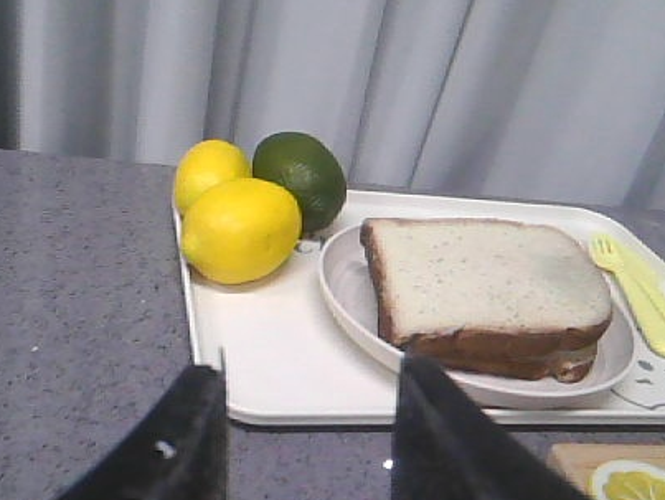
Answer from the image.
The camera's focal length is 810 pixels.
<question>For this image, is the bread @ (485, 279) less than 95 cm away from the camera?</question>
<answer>yes</answer>
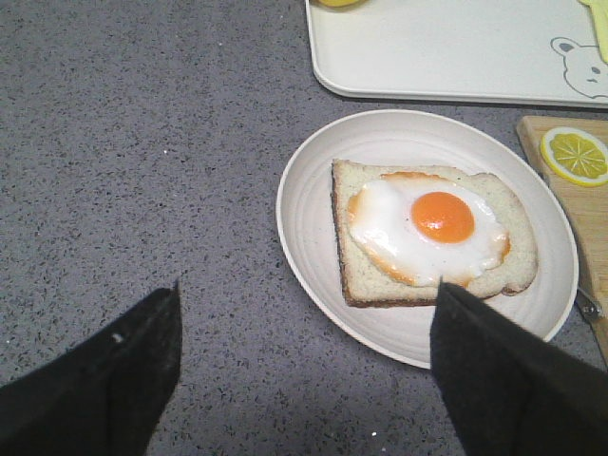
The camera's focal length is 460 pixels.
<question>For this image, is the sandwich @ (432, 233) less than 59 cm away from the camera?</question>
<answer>yes</answer>
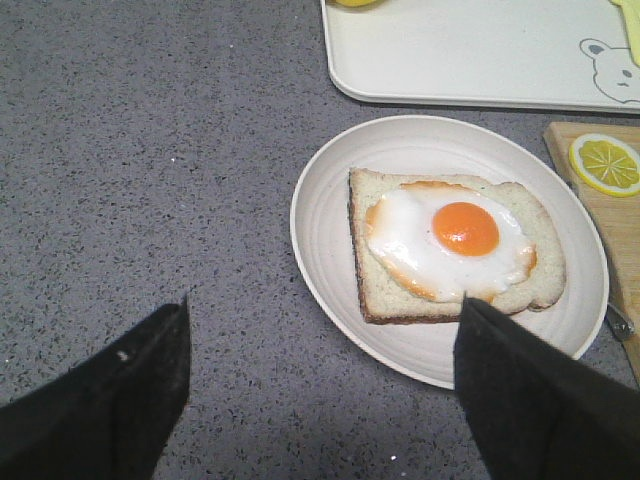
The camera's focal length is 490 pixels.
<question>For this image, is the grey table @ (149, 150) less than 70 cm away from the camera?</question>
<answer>yes</answer>
